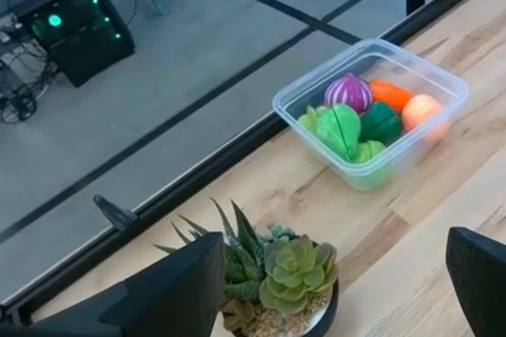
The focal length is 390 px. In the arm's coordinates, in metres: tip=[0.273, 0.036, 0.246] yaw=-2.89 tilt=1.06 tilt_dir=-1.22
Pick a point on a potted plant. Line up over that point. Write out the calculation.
Potted plant: pixel (282, 289)
Spot straight below the gripper: below the picture
Error right in the picture ≈ -0.057 m
Error up in the picture ≈ 0.079 m
Picture right, in the arm's axes = (cos(yaw), sin(yaw)) = (cos(-2.89), sin(-2.89)) = (-0.969, -0.249)
Picture up, in the arm's axes = (-sin(yaw), cos(yaw)) = (0.249, -0.969)
Move = error right × picture right + error up × picture up = -0.057 × (-0.969, -0.249) + 0.079 × (0.249, -0.969) = (0.075, -0.062) m
Target = tip + move = (0.273, 0.036) + (0.075, -0.062) = (0.348, -0.026) m
Distance to move = √(0.075² + (-0.062)²) = 0.097 m
Lined up before moving (within 0.02 m)? 0.097 ≥ 0.02, so no
